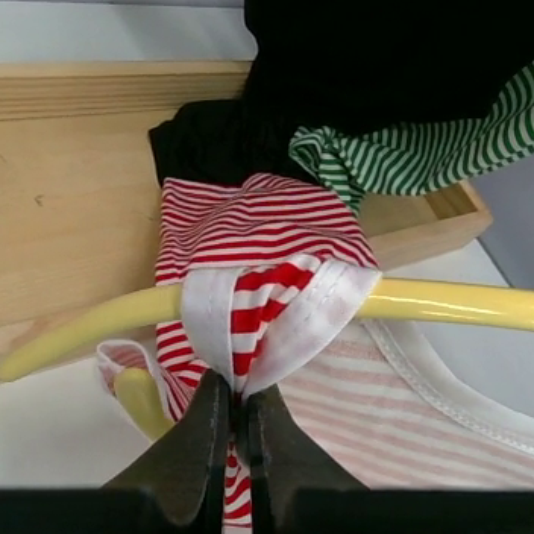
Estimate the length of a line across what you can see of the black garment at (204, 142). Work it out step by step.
Actual size ~ 12.6 cm
Edges: (150, 142), (287, 142)
Apparent size = 287 - 150 = 137 px
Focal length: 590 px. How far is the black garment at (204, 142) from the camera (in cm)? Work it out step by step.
Distance = focal length * actual size / apparent size = 590 * 12.6 / 137 = 54.3 cm
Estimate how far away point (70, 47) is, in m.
0.57
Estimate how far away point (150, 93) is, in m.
0.54
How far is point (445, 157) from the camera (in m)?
0.50
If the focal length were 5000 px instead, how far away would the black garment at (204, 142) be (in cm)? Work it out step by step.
Distance = focal length * actual size / apparent size = 5000 * 12.6 / 137 = 459.9 cm
